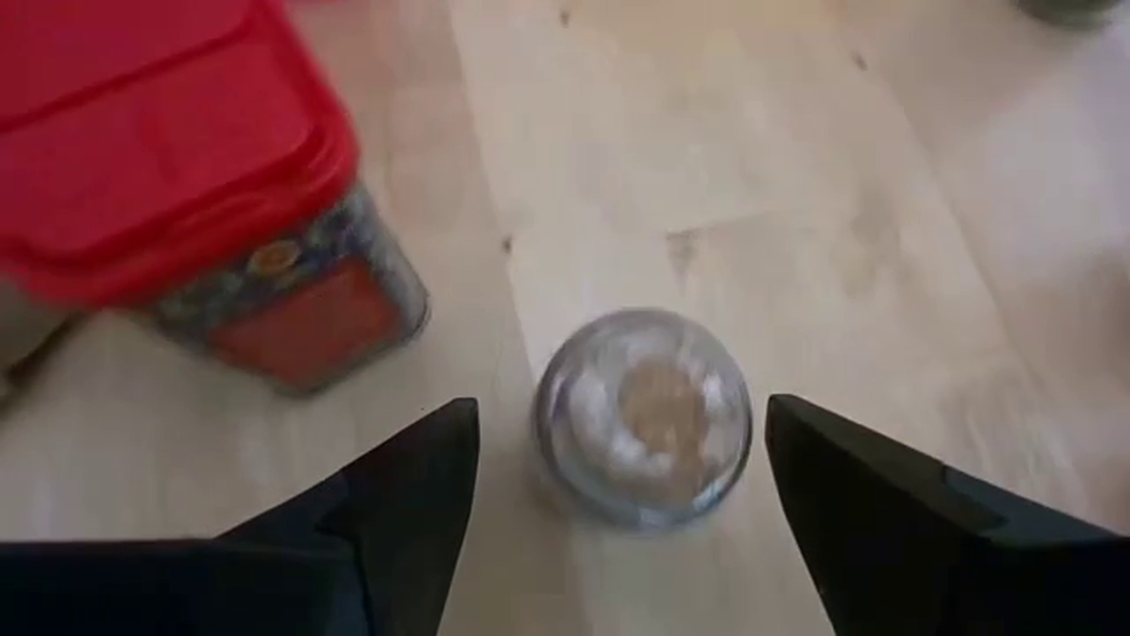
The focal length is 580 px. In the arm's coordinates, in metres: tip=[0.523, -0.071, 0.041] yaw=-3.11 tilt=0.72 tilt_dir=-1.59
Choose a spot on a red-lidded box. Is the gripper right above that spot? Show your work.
Red-lidded box: pixel (189, 218)
Where the gripper would land: (624, 418)
Gap right in the image ~ -0.062 m
Gap up in the image ~ 0.018 m
Image right, in the arm's axes = (cos(yaw), sin(yaw)) = (cos(-3.11), sin(-3.11)) = (-1.000, -0.032)
Image up, in the arm's axes = (-sin(yaw), cos(yaw)) = (0.032, -1.000)
Move = gap right * image right + gap up * image up = -0.062 * (-1.000, -0.032) + 0.018 * (0.032, -1.000) = (0.063, -0.016) m
Target = tip + move = (0.523, -0.071) + (0.063, -0.016) = (0.586, -0.087) m
Length of the move = sqrt(0.063**2 + (-0.016)**2) = 0.065 m
Lined up (within 0.02 m)? 0.065 >= 0.02, so no
